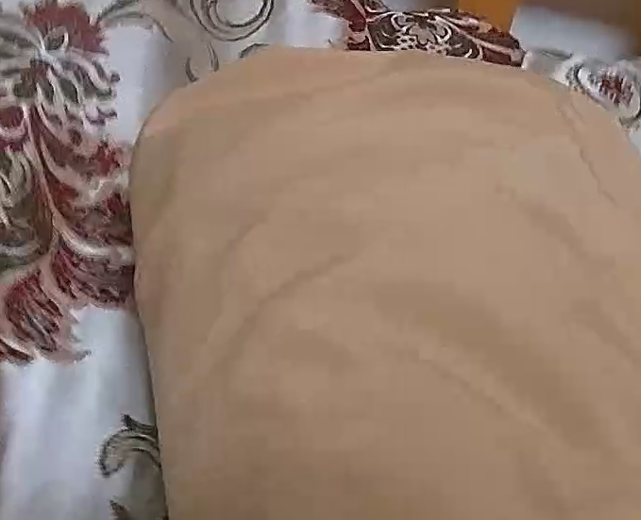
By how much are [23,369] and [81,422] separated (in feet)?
0.087

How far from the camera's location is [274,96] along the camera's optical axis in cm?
20.5

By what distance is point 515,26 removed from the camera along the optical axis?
50.6 centimetres

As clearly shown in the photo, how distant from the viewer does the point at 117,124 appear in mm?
290

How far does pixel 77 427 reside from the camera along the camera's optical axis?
0.206 metres

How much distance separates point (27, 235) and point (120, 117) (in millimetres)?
76

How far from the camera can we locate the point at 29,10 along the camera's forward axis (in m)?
0.283

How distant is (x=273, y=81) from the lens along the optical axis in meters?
0.213

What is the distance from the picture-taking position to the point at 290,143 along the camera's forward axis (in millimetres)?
185

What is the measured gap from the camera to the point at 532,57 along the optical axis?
0.454 m

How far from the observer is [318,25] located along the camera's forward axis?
0.400 metres

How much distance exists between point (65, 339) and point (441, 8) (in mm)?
382

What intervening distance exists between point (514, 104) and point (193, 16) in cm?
20.2

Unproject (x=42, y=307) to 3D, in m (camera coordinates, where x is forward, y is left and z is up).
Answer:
(0.229, 0.097, -0.013)

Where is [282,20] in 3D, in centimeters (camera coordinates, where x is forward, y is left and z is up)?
(38.7, 2.4, 13.8)

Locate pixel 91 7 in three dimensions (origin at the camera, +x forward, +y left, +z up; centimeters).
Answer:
(30.6, 10.9, 12.3)
